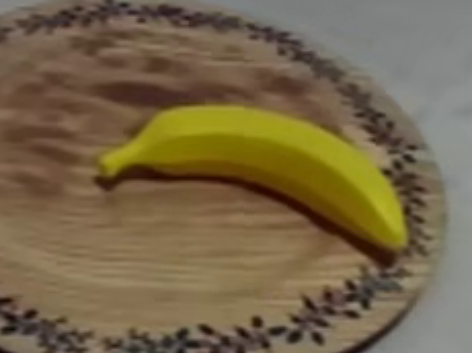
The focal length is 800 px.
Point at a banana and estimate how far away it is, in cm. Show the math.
Location: (255, 146)
Endpoints: (139, 135), (394, 196)
Apparent span = √((394 − 139)² + (196 − 135)²) = 262 px
Actual span ≈ 12.6 cm
Depth = focal length × actual span / apparent span = 800 × 12.6 / 262 = 38.5 cm
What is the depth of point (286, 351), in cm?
32.3
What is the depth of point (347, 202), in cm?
37.1
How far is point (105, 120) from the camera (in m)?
0.41
